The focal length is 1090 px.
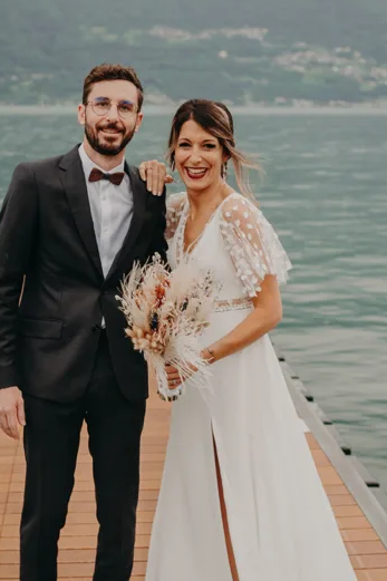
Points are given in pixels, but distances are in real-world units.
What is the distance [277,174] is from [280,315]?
4359 cm

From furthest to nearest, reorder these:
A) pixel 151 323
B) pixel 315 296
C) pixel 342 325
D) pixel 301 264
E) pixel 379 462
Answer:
pixel 301 264 > pixel 315 296 > pixel 342 325 > pixel 379 462 > pixel 151 323

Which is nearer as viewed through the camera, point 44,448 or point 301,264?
point 44,448

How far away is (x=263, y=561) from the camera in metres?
3.21

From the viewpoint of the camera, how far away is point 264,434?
3.25 meters

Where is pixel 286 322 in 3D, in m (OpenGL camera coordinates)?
(1.29, -0.45, -15.20)

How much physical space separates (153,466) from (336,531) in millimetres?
2353

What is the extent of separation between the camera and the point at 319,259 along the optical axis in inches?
895

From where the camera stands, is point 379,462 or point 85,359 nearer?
point 85,359

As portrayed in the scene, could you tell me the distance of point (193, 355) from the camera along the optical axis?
303cm

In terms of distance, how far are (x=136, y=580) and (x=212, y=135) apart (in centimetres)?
186

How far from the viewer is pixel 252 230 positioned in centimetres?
311

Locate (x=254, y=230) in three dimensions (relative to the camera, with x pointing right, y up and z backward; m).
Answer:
(0.17, 0.17, -3.11)

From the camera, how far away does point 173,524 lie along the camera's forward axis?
3.40 metres

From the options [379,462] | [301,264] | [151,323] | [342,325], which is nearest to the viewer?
[151,323]

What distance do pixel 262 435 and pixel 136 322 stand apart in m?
0.58

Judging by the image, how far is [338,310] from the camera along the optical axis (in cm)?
1620

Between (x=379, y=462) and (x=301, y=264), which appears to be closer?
(x=379, y=462)

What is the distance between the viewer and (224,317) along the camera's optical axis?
3202mm

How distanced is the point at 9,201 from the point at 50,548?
106cm

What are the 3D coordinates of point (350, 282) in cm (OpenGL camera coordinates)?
(278, 14, -1927)

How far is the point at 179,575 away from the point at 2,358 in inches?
35.9

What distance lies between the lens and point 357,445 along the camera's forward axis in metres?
9.37
